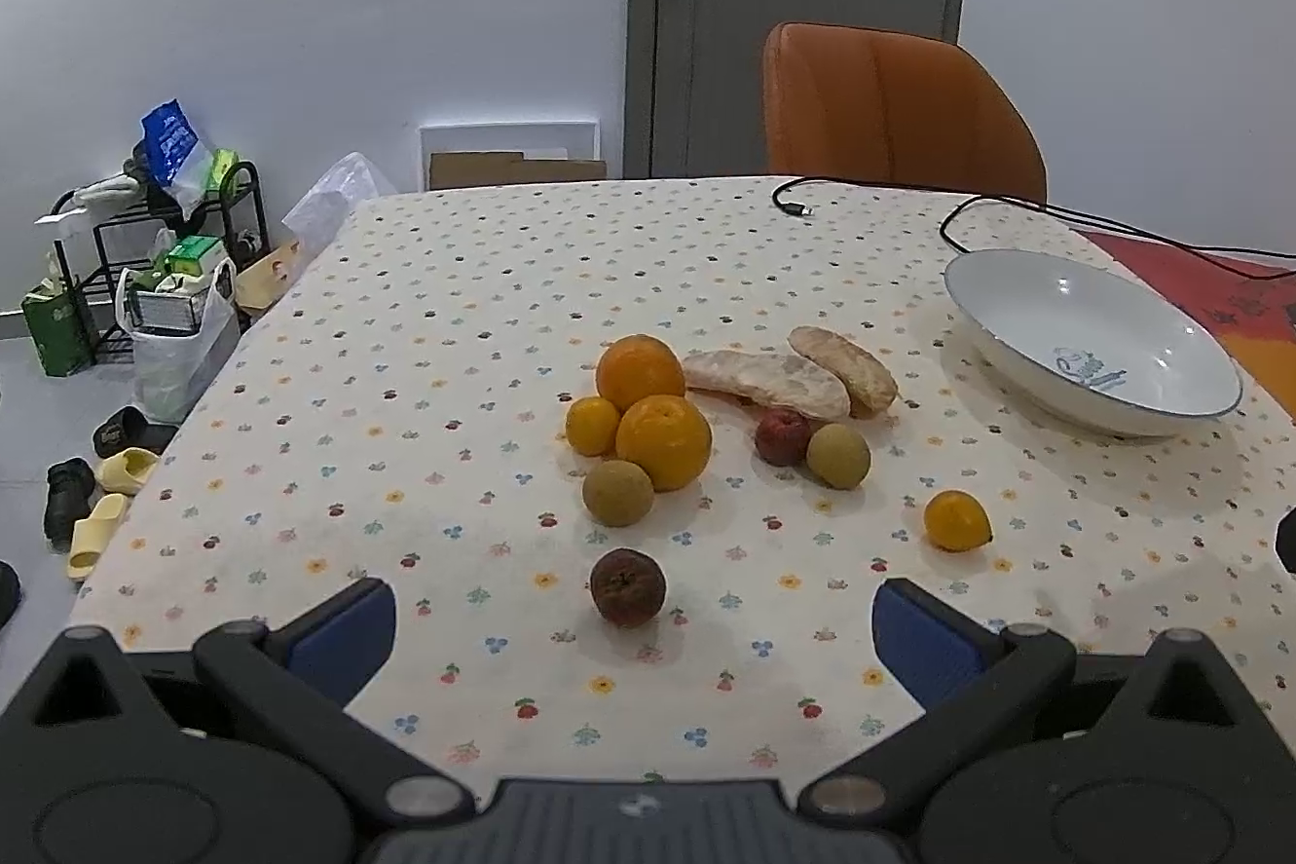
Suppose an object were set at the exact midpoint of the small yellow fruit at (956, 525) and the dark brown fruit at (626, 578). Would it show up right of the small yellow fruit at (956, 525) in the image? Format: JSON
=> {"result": "no"}
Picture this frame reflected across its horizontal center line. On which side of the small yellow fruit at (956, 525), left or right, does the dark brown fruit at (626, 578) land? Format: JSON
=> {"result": "left"}
